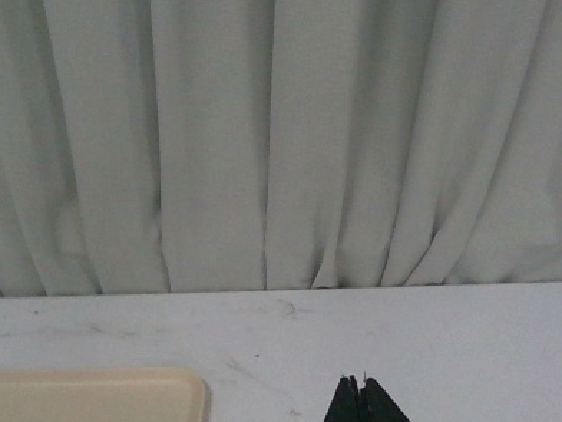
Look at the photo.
Tell me which of the point at (23, 55) and the point at (169, 217) is more distant from the lens. Reply in plain English.
The point at (169, 217) sits farther back.
What's the camera-distance offset of the point at (495, 190) beyond the point at (2, 42)? Reply in plain English.
Around 95 millimetres deeper.
Work out how far the point at (55, 227) is from the camera's viewpoint. Reply in plain English.
Estimated at 533 millimetres.
Taking depth into account, what's the distance between the point at (23, 55) and the point at (35, 188)? Reply in plain English.
I get 114 millimetres.
Need depth of the point at (15, 270) from the camera. Reply in plain English.
It's roughly 567 millimetres from the lens.
Is the point at (35, 188) at less than 900 millimetres from the camera?
Yes
